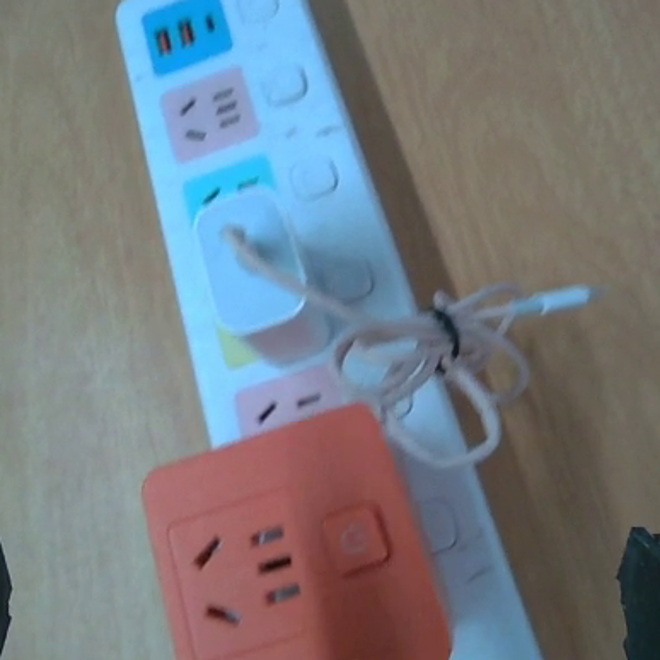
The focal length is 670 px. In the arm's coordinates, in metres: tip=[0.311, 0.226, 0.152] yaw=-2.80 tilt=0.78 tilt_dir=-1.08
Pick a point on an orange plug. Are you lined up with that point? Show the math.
Orange plug: at (299, 587)
Spot straight below the gripper: (347, 567)
Error right in the image ≈ -0.011 m
Error up in the image ≈ -0.004 m
Image right, in the arm's axes = (cos(yaw), sin(yaw)) = (cos(-2.80), sin(-2.80)) = (-0.942, -0.335)
Image up, in the arm's axes = (-sin(yaw), cos(yaw)) = (0.335, -0.942)
Move = error right · image right + error up · image up = -0.011 · (-0.942, -0.335) + (-0.004) · (0.335, -0.942) = (0.009, 0.007) m
New position = tip + move = (0.311, 0.226) + (0.009, 0.007) = (0.320, 0.233) m
Distance to move = √(0.009² + 0.007²) = 0.011 m
Lined up (within 0.02 m)? 0.011 < 0.02, so yes
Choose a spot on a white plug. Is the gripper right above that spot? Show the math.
White plug: at (272, 318)
Spot straight below the gripper: (347, 567)
Error right in the image ≈ -0.021 m
Error up in the image ≈ 0.065 m
Image right, in the arm's axes = (cos(yaw), sin(yaw)) = (cos(-2.80), sin(-2.80)) = (-0.942, -0.335)
Image up, in the arm's axes = (-sin(yaw), cos(yaw)) = (0.335, -0.942)
Move = error right · image right + error up · image up = -0.021 · (-0.942, -0.335) + 0.065 · (0.335, -0.942) = (0.042, -0.054) m
New position = tip + move = (0.311, 0.226) + (0.042, -0.054) = (0.353, 0.172) m
Distance to move = √(0.042² + (-0.054)²) = 0.068 m
Lined up (within 0.02 m)? 0.068 ≥ 0.02, so no
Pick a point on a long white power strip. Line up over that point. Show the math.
Long white power strip: at (237, 101)
Spot straight below the gripper: (347, 567)
Error right in the image ≈ -0.046 m
Error up in the image ≈ 0.167 m
Image right, in the arm's axes = (cos(yaw), sin(yaw)) = (cos(-2.80), sin(-2.80)) = (-0.942, -0.335)
Image up, in the arm's axes = (-sin(yaw), cos(yaw)) = (0.335, -0.942)
Move = error right · image right + error up · image up = -0.046 · (-0.942, -0.335) + 0.167 · (0.335, -0.942) = (0.099, -0.142) m
New position = tip + move = (0.311, 0.226) + (0.099, -0.142) = (0.410, 0.084) m
Distance to move = √(0.099² + (-0.142)²) = 0.173 m
Already lined up (within 0.02 m)? 0.173 ≥ 0.02, so no
